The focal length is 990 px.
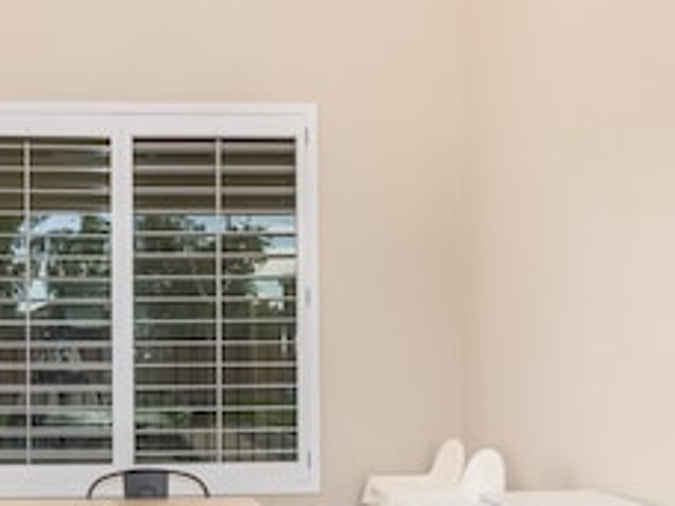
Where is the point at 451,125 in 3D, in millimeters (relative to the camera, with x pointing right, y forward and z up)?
(476, 4667, 556)

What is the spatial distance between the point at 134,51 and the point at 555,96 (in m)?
1.75

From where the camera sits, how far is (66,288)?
4.19 metres

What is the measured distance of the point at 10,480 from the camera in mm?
4046

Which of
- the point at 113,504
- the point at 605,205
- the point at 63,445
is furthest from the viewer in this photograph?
the point at 63,445

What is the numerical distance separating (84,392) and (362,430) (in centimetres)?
124

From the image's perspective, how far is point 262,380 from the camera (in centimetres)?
436

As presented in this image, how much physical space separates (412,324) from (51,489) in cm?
176

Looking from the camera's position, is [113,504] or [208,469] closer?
[113,504]

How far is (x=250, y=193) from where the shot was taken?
4410 millimetres

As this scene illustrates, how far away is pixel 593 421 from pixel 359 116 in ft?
5.74

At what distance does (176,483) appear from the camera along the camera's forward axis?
434 cm

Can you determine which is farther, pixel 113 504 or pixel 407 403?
pixel 407 403

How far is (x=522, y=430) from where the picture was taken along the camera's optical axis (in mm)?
4013

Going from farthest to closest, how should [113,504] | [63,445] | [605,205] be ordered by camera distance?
[63,445] > [605,205] > [113,504]

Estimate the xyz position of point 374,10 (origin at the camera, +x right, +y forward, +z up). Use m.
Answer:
(0.14, 4.62, 1.07)

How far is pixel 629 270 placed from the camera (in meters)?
3.34

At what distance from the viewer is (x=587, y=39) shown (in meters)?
3.67

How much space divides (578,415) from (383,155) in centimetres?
153

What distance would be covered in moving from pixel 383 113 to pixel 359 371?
3.77 ft

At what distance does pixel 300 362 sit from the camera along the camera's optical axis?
4395mm

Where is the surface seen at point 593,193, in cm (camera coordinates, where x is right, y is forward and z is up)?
(82, 358, 19)
